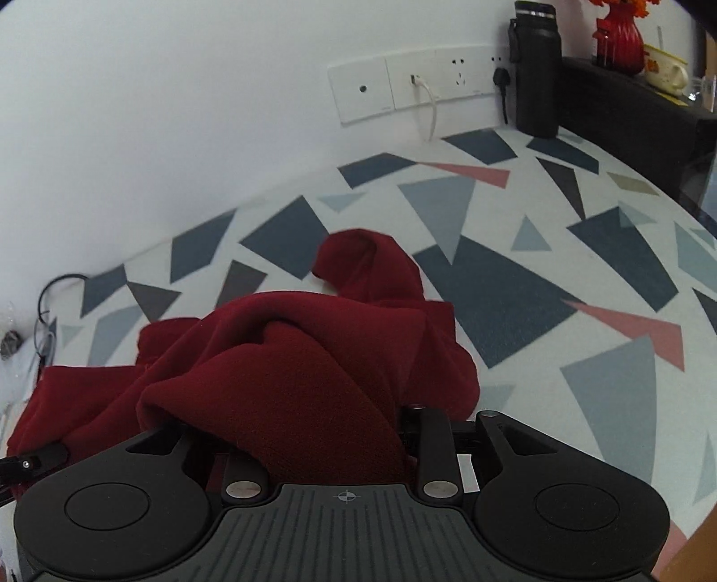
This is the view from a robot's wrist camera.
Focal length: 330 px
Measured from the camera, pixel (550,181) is 35.7cm away.
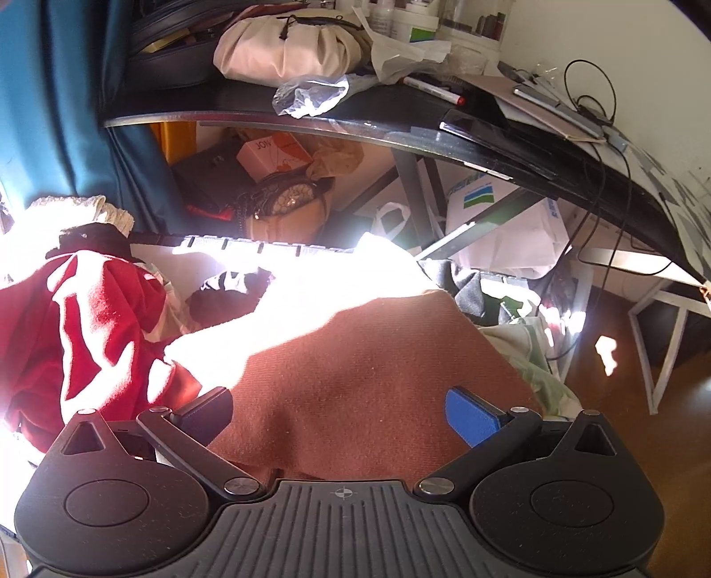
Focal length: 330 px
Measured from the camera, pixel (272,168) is 70.4cm away.
